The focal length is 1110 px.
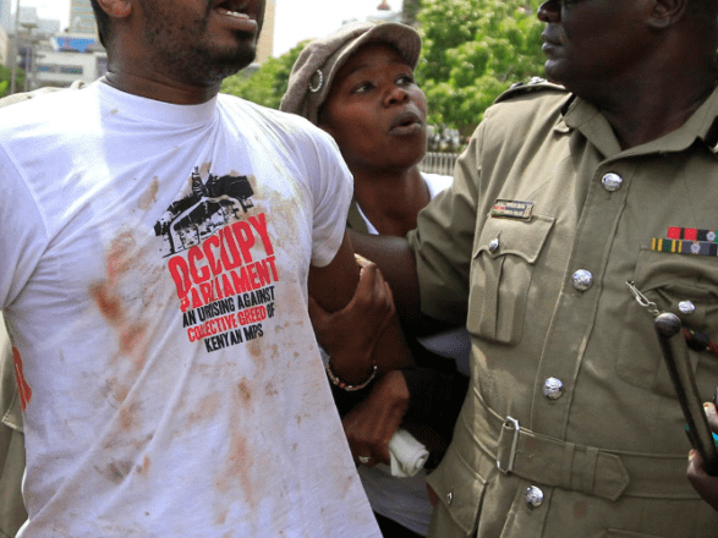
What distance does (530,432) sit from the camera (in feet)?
6.91

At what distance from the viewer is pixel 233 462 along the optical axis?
73.9 inches

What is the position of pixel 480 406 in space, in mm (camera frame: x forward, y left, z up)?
(2287, -248, -281)

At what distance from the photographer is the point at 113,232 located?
6.00 ft

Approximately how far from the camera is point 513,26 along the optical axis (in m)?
29.8

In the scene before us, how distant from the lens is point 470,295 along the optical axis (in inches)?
93.7

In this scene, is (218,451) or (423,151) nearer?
(218,451)

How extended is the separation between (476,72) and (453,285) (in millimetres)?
27579

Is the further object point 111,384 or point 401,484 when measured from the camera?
point 401,484

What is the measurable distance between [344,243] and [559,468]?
0.69m

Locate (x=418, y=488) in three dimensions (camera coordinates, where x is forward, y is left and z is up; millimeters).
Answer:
(2787, -149, -545)

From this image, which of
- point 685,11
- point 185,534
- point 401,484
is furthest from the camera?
point 401,484

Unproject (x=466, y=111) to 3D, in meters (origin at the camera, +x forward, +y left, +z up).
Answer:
(27.97, -2.74, 4.00)

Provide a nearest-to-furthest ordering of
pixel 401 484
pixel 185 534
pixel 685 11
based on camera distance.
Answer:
pixel 185 534
pixel 685 11
pixel 401 484

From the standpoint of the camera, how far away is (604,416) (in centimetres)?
203

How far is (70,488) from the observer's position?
1.83 metres

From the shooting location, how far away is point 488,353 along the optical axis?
2.25 metres

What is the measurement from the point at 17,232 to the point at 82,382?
0.27 m

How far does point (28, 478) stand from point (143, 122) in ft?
2.13

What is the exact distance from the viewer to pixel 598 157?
7.34 feet

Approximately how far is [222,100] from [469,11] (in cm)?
3247

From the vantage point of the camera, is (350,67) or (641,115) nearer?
(641,115)

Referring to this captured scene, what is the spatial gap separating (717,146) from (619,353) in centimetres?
43
